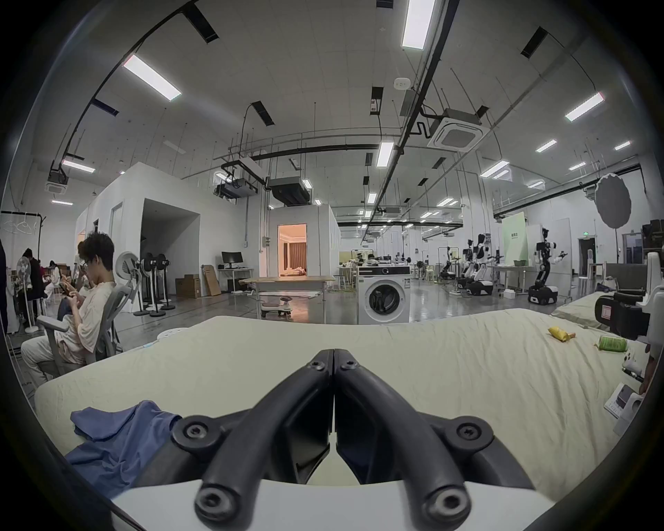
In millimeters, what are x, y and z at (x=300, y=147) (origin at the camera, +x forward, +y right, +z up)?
(6124, -1162, 4250)

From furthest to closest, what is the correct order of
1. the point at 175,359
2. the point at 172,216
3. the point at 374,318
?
the point at 172,216 → the point at 374,318 → the point at 175,359

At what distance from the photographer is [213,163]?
6433 mm

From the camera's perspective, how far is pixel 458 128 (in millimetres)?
2470

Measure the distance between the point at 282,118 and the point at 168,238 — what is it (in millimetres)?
5065

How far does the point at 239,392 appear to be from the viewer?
389 millimetres

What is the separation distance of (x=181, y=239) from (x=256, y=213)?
110.54 inches

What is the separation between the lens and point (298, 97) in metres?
3.91

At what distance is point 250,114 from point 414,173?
24.309 ft

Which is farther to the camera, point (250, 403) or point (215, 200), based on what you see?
point (215, 200)

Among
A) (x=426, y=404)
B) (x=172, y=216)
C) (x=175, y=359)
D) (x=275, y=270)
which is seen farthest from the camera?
(x=275, y=270)

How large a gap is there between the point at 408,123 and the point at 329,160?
5096 mm

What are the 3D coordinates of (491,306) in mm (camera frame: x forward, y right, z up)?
(2958, 3108, -800)

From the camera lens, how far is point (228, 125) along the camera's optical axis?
4562mm

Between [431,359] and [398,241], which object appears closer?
[431,359]

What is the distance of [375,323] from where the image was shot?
82.08 inches

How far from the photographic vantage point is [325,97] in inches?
155.73

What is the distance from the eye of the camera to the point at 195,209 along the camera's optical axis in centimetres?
438.9

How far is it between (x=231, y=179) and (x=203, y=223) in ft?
5.63

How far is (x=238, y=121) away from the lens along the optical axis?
4.49 meters

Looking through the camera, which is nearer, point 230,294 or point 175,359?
point 175,359

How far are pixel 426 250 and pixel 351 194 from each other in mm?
4503

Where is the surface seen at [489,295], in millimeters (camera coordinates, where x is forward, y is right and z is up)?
(3903, 3979, -739)
